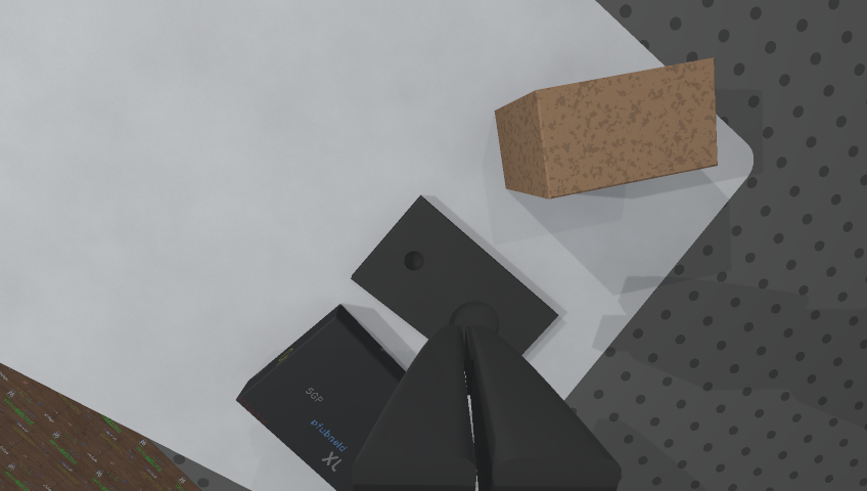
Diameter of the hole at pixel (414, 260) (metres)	0.011
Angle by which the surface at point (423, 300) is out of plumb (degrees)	90
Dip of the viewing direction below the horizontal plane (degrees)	77
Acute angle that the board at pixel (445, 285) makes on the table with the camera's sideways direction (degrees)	41
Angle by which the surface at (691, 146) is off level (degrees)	0
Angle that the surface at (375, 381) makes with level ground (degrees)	0
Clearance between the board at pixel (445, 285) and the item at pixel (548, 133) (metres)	0.033
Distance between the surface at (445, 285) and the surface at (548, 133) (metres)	0.100
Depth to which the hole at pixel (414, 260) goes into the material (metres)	0.006
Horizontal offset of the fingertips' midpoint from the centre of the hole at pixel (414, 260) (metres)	0.011
